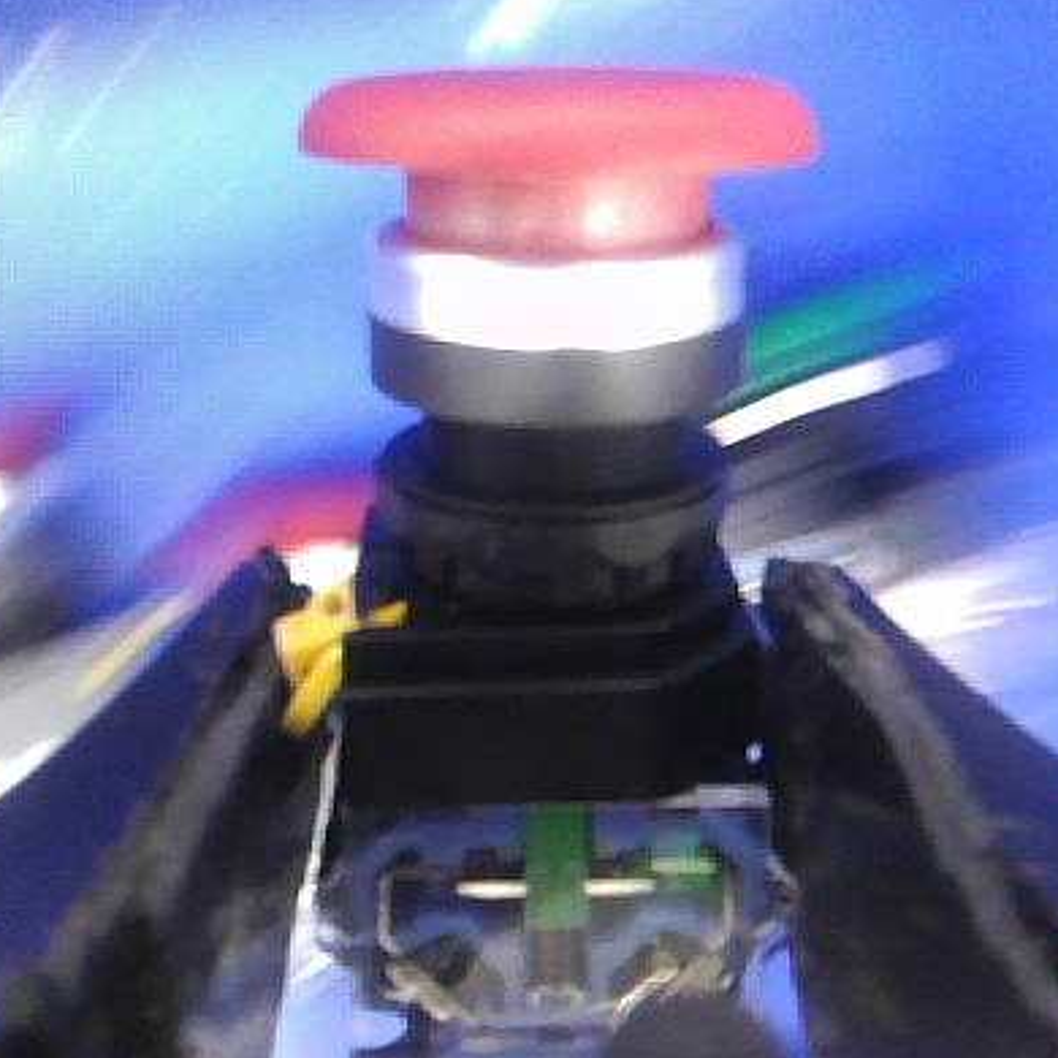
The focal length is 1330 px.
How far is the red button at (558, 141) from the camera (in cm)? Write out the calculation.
Physical size ≈ 1.4 cm
Opposite edges: (558, 69), (558, 256)
Size in the image = 256 - 69 = 187 px
Depth = focal length · physical size / size in the image = 1330 · 1.4 / 187 = 10.0 cm
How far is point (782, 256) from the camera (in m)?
0.265
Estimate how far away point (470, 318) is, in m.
0.101
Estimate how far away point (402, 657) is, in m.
0.100
